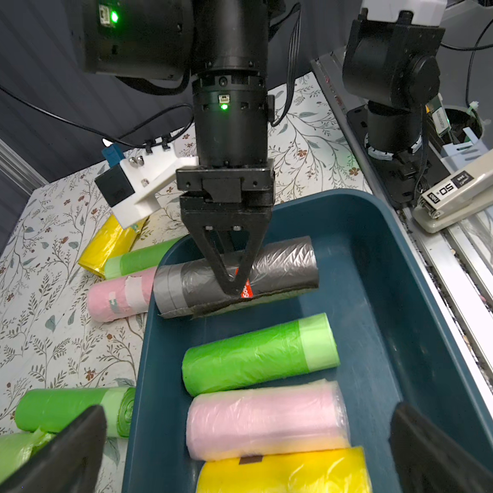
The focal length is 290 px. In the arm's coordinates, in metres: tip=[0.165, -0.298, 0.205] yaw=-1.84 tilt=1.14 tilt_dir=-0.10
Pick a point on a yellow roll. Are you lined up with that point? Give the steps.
Yellow roll: at (310, 481)
Where the gripper would land if it went straight down: (319, 452)
Error right in the image ≈ -0.008 m
Error up in the image ≈ -0.016 m
Image right, in the arm's axes = (cos(yaw), sin(yaw)) = (cos(-1.84), sin(-1.84)) = (-0.266, -0.964)
Image up, in the arm's axes = (-sin(yaw), cos(yaw)) = (0.964, -0.266)
Move = error right * image right + error up * image up = -0.008 * (-0.266, -0.964) + (-0.016) * (0.964, -0.266) = (-0.013, 0.012) m
New position = tip + move = (0.165, -0.298) + (-0.013, 0.012) = (0.152, -0.286) m
Distance to move = sqrt((-0.013)^2 + 0.012^2) = 0.018 m
Lined up (within 0.02 m)? 0.018 < 0.02, so yes
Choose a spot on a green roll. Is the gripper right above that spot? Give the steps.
Green roll: at (290, 349)
Where the gripper would land if it went straight down: (319, 452)
Error right in the image ≈ -0.015 m
Error up in the image ≈ 0.072 m
Image right, in the arm's axes = (cos(yaw), sin(yaw)) = (cos(-1.84), sin(-1.84)) = (-0.266, -0.964)
Image up, in the arm's axes = (-sin(yaw), cos(yaw)) = (0.964, -0.266)
Move = error right * image right + error up * image up = -0.015 * (-0.266, -0.964) + 0.072 * (0.964, -0.266) = (0.073, -0.005) m
New position = tip + move = (0.165, -0.298) + (0.073, -0.005) = (0.238, -0.303) m
Distance to move = sqrt(0.073^2 + (-0.005)^2) = 0.073 m
Lined up (within 0.02 m)? 0.073 >= 0.02, so no
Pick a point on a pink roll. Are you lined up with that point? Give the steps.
Pink roll: at (290, 418)
Where the gripper would land if it went straight down: (319, 452)
Error right in the image ≈ -0.017 m
Error up in the image ≈ 0.019 m
Image right, in the arm's axes = (cos(yaw), sin(yaw)) = (cos(-1.84), sin(-1.84)) = (-0.266, -0.964)
Image up, in the arm's axes = (-sin(yaw), cos(yaw)) = (0.964, -0.266)
Move = error right * image right + error up * image up = -0.017 * (-0.266, -0.964) + 0.019 * (0.964, -0.266) = (0.023, 0.011) m
New position = tip + move = (0.165, -0.298) + (0.023, 0.011) = (0.188, -0.287) m
Distance to move = sqrt(0.023^2 + 0.011^2) = 0.025 m
Lined up (within 0.02 m)? 0.025 >= 0.02, so no
